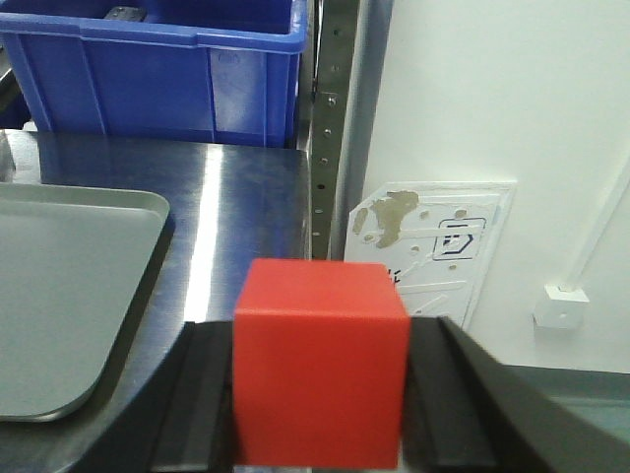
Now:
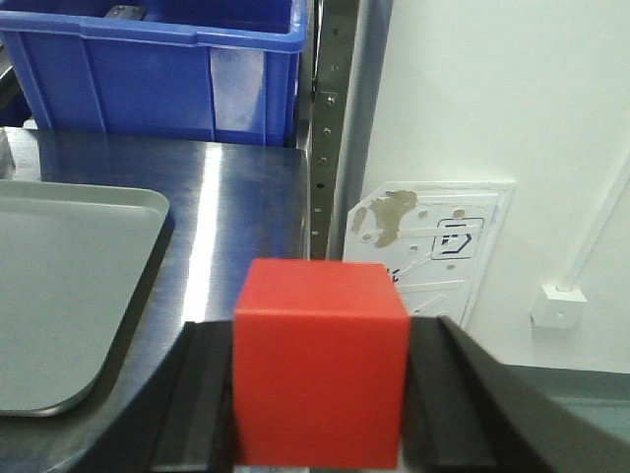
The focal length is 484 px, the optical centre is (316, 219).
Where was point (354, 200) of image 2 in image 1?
[356, 201]
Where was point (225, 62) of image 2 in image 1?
[225, 63]
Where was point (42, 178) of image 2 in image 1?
[42, 181]
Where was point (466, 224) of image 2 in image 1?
[467, 224]
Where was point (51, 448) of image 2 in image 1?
[51, 454]
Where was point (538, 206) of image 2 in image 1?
[540, 206]
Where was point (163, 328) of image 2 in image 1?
[164, 331]
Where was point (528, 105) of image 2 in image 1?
[529, 105]
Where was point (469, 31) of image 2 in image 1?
[469, 30]
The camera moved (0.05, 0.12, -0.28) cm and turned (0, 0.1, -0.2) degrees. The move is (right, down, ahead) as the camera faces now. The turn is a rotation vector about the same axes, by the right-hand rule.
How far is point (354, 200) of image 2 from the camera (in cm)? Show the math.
Match in image 1: (356, 201)
Lens distortion: small
Without the rotation = (356, 201) rotated by (0, -0.1, 0.2) degrees = (355, 201)
Disparity in x = 355 - 354 = 1 px, too small to triangulate
Depth by eye ≈ 90.3 cm
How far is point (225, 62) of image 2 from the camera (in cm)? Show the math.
Match in image 1: (225, 63)
Lens distortion: small
Without the rotation = (225, 63) rotated by (0, -0.1, 0.2) degrees = (225, 63)
Disparity in y = 63 - 62 = 1 px, too small to triangulate
Depth by eye ≈ 53.2 cm
